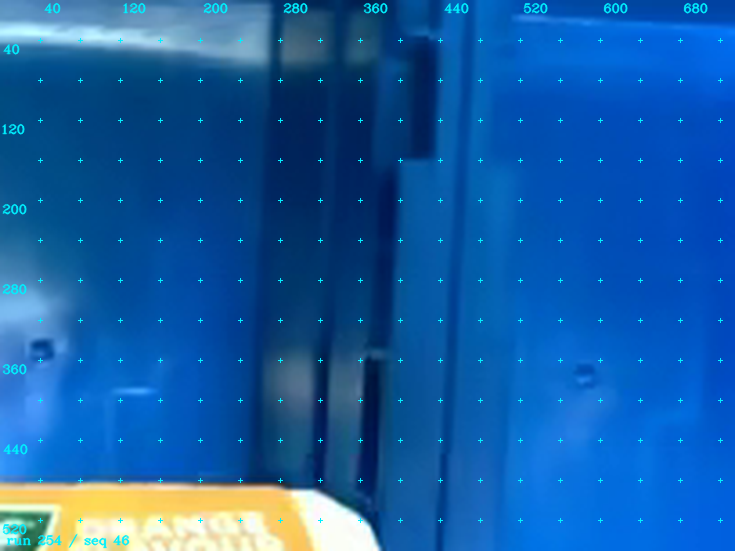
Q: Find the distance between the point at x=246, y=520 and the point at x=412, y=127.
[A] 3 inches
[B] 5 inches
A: [A]
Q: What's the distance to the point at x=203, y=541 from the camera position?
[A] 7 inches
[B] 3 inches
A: [B]
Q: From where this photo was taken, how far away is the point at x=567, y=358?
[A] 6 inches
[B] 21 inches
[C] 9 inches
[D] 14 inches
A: [C]
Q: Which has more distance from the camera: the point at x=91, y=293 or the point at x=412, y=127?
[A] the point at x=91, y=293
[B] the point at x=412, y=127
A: [A]
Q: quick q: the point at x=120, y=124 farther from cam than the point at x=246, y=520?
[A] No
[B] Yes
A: [B]
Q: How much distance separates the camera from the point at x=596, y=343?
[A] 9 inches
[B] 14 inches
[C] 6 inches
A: [A]
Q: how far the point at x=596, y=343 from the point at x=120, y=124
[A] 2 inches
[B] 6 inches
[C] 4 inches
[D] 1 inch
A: [C]
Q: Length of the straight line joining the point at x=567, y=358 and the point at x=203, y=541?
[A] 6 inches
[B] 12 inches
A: [A]
